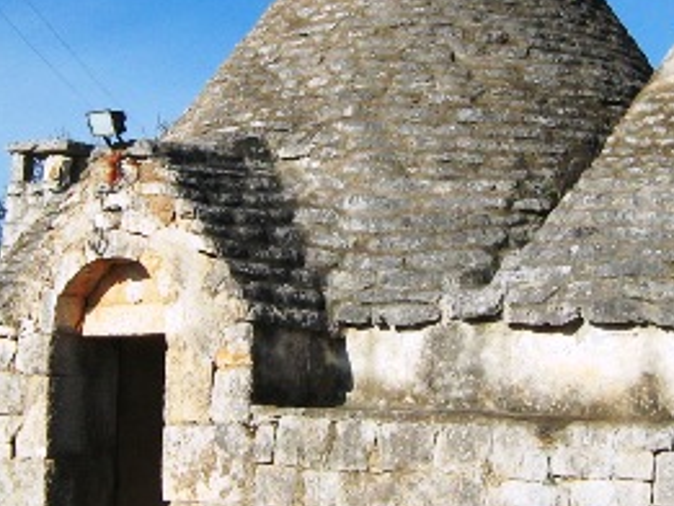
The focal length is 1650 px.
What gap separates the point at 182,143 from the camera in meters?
10.3

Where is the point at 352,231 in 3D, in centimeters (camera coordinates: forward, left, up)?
(984, -9, 13)

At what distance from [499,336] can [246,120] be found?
8.66 feet

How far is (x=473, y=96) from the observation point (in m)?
10.4

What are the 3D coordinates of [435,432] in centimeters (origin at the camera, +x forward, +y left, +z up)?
(839, -50, -91)

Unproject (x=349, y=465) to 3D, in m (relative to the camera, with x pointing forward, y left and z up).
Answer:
(8.67, -0.07, -1.11)

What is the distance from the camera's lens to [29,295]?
10177 mm

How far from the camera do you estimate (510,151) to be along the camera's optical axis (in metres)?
10.1

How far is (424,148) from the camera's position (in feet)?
33.1

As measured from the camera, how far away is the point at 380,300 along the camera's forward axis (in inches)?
370

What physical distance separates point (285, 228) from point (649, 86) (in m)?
2.38

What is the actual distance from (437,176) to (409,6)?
1.49 m

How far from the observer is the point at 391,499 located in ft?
27.9

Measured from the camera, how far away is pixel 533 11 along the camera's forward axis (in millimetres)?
11015

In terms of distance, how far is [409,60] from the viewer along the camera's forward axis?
34.7ft

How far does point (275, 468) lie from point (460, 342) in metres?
1.22

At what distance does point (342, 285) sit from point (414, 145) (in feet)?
3.58

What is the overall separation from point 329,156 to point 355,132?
0.22 meters
